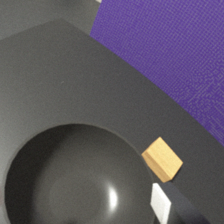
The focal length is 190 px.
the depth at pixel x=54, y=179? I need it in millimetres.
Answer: 190mm
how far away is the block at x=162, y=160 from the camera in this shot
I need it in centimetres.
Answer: 24.0cm
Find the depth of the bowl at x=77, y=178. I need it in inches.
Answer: 7.9in
